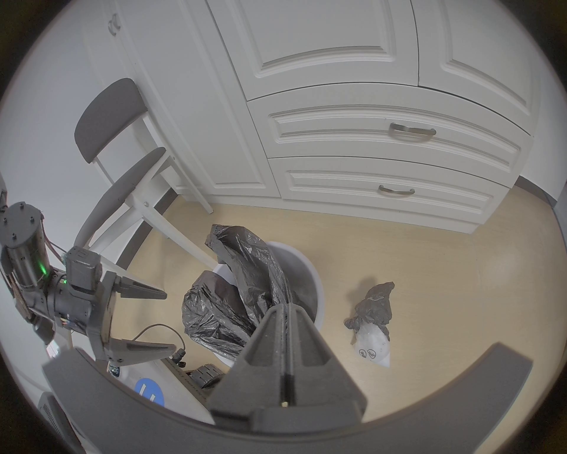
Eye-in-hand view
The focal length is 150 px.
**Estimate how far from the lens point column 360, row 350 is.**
0.283 m

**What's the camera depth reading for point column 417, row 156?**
0.283 m

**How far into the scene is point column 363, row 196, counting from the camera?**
0.459 m

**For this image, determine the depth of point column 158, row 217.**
0.345 m

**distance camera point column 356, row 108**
0.263 m

